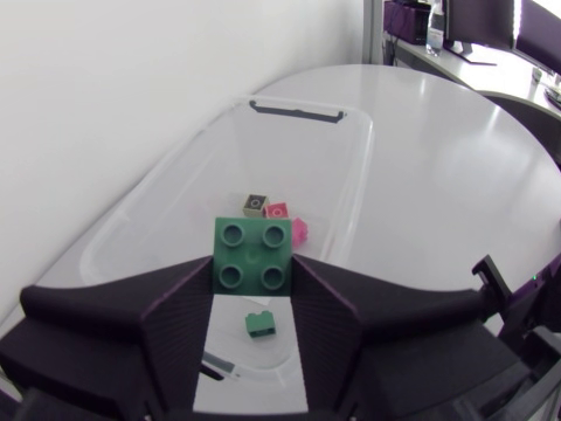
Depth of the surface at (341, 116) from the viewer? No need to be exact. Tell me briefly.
Roughly 11 in from the viewpoint.
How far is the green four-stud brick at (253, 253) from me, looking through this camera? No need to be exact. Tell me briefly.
About 4 in.
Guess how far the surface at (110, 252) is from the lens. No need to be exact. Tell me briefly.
Approximately 8 in.
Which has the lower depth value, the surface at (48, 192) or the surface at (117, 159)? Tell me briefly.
Closer: the surface at (48, 192)
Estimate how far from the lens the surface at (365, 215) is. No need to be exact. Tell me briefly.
It's roughly 16 in from the lens.
